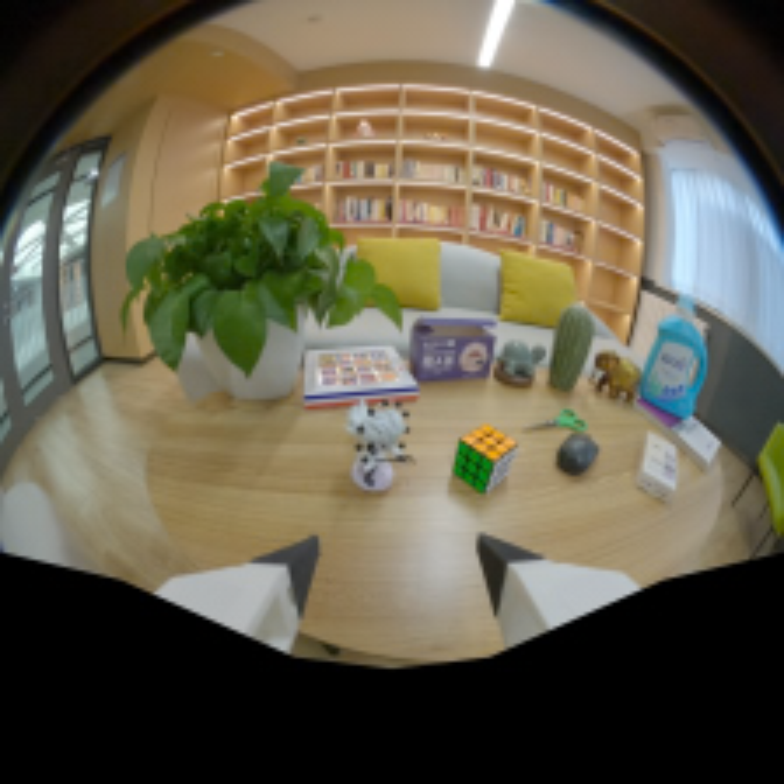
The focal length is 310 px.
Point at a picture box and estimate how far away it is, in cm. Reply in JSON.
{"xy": [358, 372], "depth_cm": 54.4}
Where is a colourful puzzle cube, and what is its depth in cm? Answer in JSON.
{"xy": [484, 460], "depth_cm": 32.1}
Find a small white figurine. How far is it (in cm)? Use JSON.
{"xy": [376, 442], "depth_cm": 31.8}
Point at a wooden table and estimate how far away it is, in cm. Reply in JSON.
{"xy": [211, 509], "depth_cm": 28.7}
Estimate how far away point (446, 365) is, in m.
0.570
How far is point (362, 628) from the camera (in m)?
0.195
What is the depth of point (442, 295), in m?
1.370
